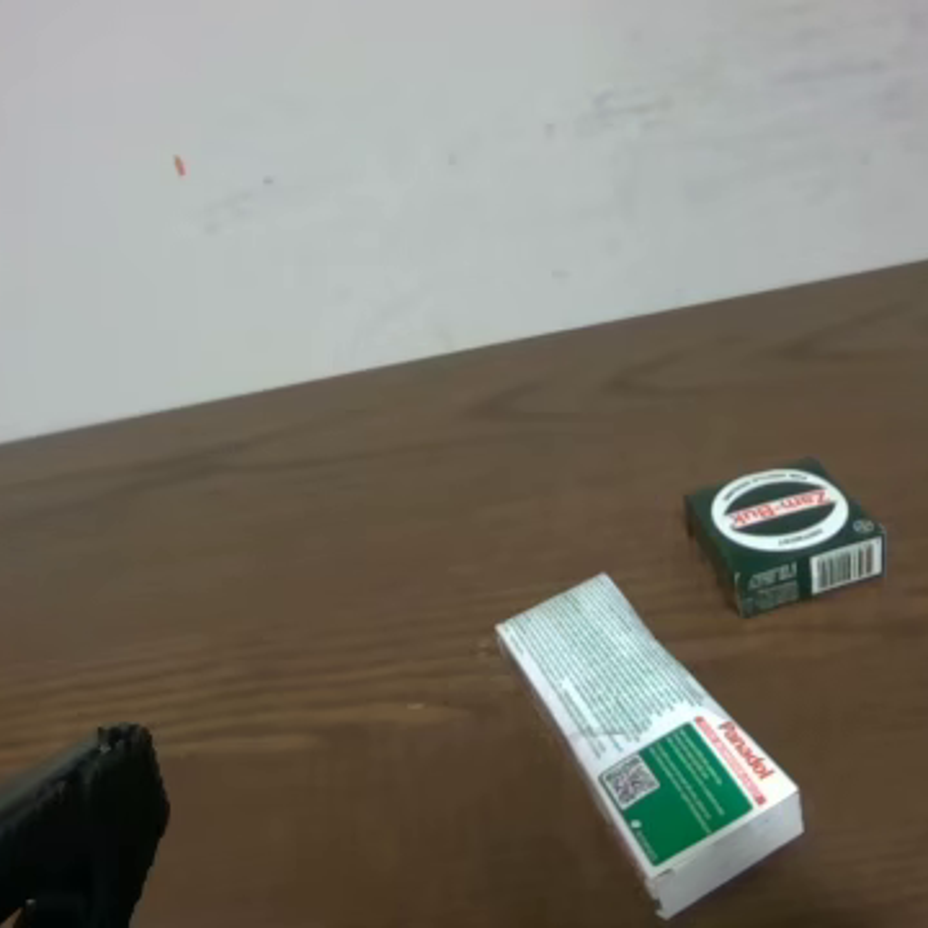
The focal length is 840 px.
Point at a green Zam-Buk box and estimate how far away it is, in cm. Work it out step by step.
Location: (792, 540)
Endpoints: (709, 558), (861, 510)
Span in the image = sqrt((861 - 709)^2 + (558 - 510)^2) = 159 px
True span ≈ 6.4 cm
Distance = focal length * true span / span in the image = 840 * 6.4 / 159 = 33.8 cm
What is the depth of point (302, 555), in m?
0.44
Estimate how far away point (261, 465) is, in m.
0.53
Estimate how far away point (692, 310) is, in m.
0.60
